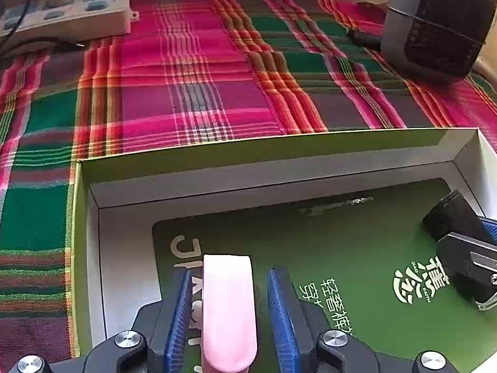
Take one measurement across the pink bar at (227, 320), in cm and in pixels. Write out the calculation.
Actual size ≈ 1.8 cm
Edge pixels: (199, 322), (255, 319)
Size in the image = sqrt((255 - 199)^2 + (322 - 319)^2) = 56 px
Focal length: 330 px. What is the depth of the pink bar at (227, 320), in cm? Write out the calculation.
Distance = focal length * actual size / size in the image = 330 * 1.8 / 56 = 10.6 cm
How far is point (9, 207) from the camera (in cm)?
14.2
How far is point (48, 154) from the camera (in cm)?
16.6
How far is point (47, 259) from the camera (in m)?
0.131
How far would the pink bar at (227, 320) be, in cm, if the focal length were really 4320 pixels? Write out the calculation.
Distance = focal length * actual size / size in the image = 4320 * 1.8 / 56 = 138.9 cm
